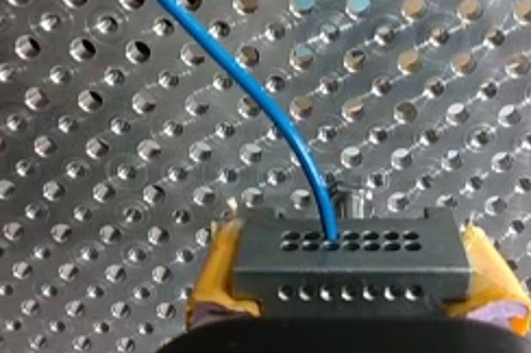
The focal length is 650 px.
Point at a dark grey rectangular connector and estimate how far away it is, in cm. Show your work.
Location: (392, 271)
Opposite edges: (236, 263), (468, 263)
Apparent size = 468 - 236 = 232 px
Physical size: about 4.3 cm
Depth = focal length * physical size / apparent size = 650 * 4.3 / 232 = 12.0 cm
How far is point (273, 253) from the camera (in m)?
0.123
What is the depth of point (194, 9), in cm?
23.7
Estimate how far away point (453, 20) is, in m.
0.238
